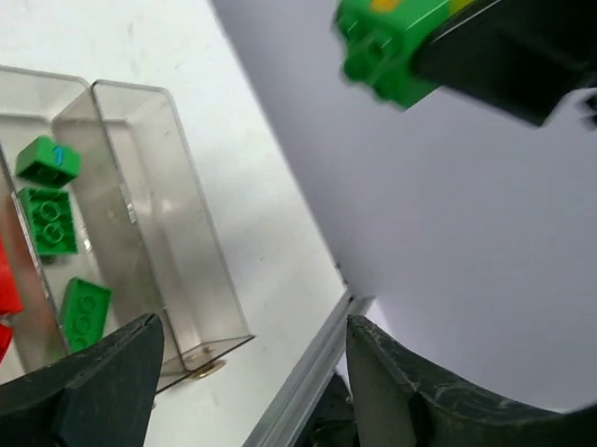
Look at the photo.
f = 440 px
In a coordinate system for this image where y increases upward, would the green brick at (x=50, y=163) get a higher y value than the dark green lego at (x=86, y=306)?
yes

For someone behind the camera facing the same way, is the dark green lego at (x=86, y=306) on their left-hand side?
yes

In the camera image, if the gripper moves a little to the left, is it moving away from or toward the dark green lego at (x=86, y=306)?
toward

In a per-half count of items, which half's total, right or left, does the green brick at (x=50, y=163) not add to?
right

